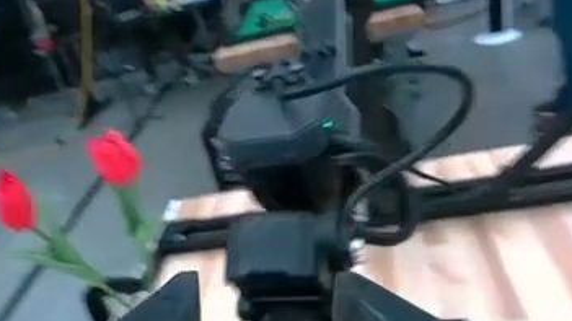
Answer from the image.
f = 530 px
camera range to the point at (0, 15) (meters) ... 4.8
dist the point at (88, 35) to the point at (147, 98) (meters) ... 0.8
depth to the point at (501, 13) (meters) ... 4.2
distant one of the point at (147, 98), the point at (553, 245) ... point at (147, 98)
